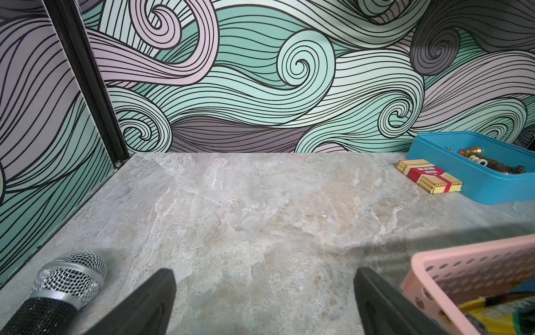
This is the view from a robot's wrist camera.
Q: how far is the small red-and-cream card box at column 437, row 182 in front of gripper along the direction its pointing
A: 10.1 inches
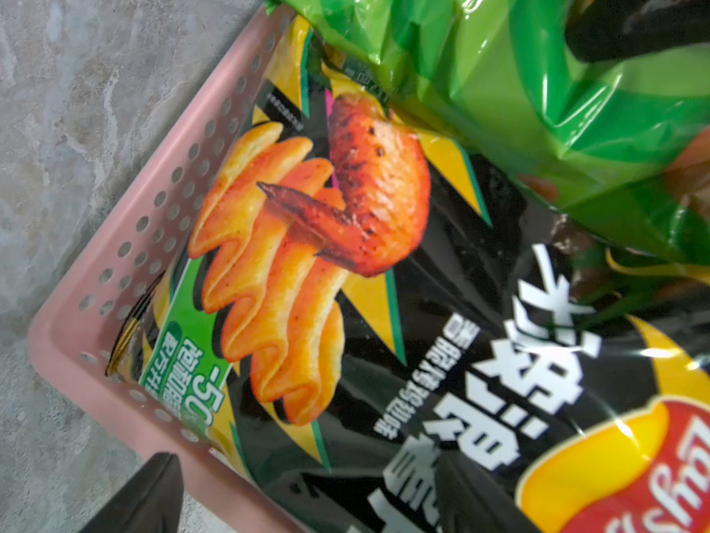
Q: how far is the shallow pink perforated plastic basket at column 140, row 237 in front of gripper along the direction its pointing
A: 4.0 inches
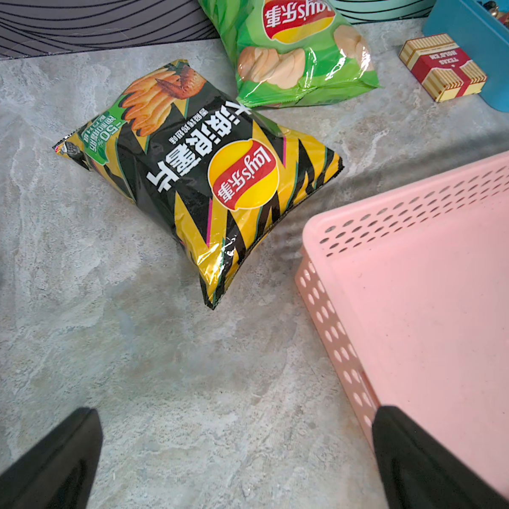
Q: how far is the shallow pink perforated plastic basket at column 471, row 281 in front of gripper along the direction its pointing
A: 6.5 inches
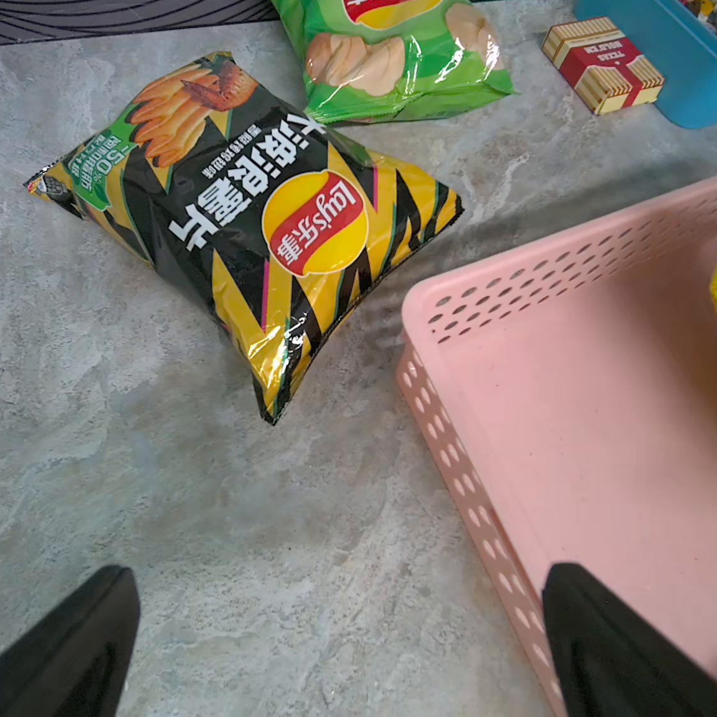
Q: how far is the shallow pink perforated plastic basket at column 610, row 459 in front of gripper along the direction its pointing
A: 5.3 inches
